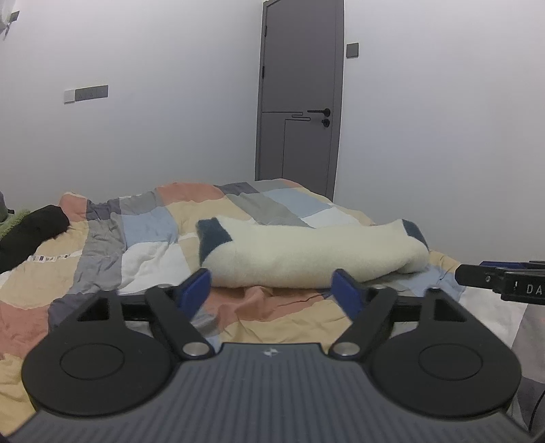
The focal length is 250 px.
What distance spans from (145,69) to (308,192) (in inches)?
58.49

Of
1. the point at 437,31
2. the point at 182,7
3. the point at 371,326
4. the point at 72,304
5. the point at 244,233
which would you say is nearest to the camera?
the point at 371,326

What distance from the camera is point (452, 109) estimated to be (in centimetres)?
77.9

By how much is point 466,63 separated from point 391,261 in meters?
0.901

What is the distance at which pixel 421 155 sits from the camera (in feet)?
3.134

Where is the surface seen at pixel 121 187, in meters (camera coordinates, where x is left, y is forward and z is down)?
(1.125, 1.624, -0.209)

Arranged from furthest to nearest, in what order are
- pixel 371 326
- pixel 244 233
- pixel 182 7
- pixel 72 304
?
pixel 182 7
pixel 244 233
pixel 72 304
pixel 371 326

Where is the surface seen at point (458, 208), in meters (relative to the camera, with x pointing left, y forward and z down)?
(-0.757, 0.843, -0.028)

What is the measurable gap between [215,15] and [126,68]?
2.698 feet

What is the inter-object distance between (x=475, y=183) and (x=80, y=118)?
7.472 ft

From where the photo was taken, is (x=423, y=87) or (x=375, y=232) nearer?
(x=375, y=232)

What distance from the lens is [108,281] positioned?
409 mm

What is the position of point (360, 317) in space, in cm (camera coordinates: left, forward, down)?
(-2.9, 7.7, 3.4)

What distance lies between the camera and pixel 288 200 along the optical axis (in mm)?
951

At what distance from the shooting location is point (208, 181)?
198.8 cm

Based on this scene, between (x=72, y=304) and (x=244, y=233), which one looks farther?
(x=244, y=233)

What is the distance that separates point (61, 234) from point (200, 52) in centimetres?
165.0

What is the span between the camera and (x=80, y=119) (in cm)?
129.7

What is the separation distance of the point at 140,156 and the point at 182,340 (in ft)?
6.227

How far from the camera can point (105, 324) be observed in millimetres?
61

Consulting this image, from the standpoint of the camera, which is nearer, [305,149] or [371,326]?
[371,326]

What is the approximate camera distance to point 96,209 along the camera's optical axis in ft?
2.532

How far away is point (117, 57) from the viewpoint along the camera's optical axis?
1.286 m
